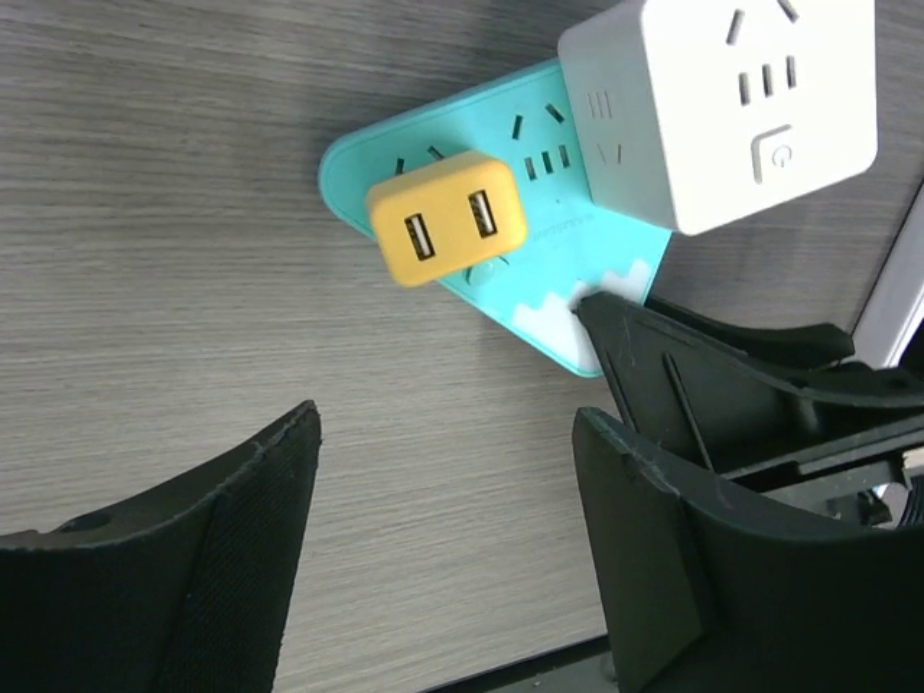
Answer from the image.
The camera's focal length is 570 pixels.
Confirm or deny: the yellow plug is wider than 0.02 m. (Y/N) Y.
